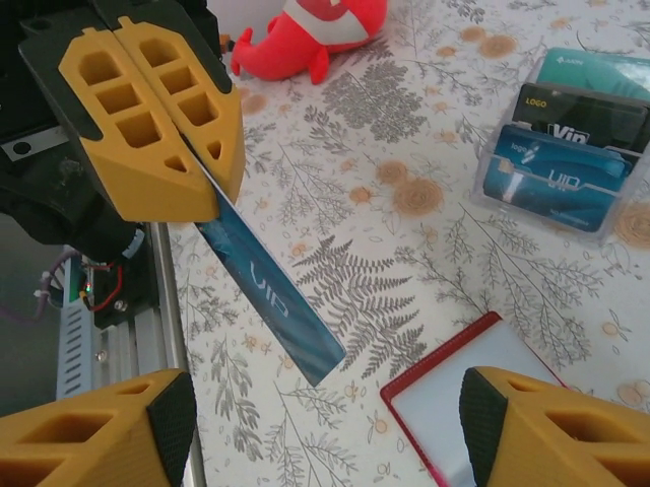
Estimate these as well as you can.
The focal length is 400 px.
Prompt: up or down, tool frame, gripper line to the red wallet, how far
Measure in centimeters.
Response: Down by 14.0 centimetres.

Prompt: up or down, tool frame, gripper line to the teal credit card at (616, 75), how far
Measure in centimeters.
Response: Up by 5.3 centimetres.

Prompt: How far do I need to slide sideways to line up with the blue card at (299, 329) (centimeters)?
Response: Left by 0.9 centimetres.

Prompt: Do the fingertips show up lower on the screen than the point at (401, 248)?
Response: Yes.

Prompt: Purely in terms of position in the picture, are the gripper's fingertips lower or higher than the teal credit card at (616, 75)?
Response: Lower.

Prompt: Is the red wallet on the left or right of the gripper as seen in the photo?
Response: Right.

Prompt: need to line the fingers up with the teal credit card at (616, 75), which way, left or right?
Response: Right.

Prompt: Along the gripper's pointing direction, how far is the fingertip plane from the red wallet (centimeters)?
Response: ~12.7 centimetres.

